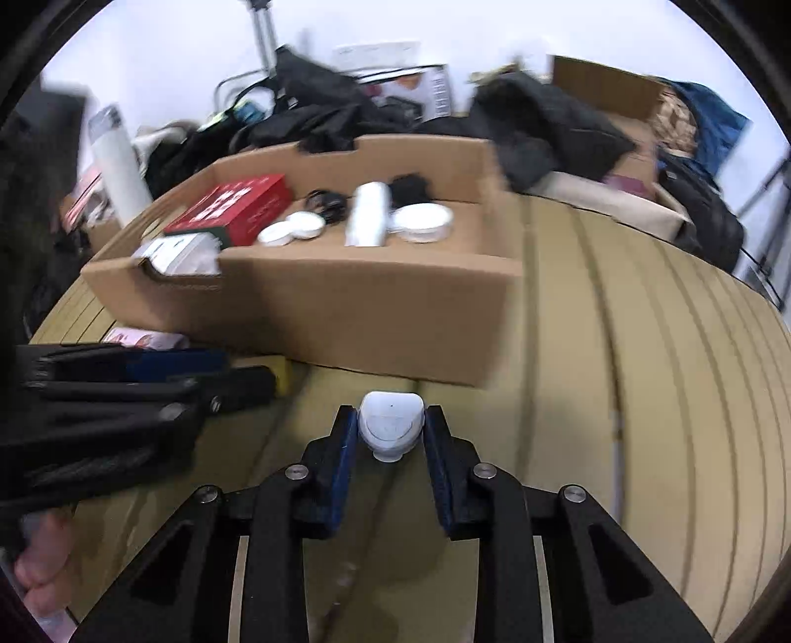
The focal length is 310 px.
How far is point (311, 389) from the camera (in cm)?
15.2
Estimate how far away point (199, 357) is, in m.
0.136
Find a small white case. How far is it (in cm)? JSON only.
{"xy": [392, 423], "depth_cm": 11.5}
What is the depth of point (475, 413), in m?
0.139
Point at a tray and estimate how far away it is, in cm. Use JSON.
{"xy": [376, 317], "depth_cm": 11.8}
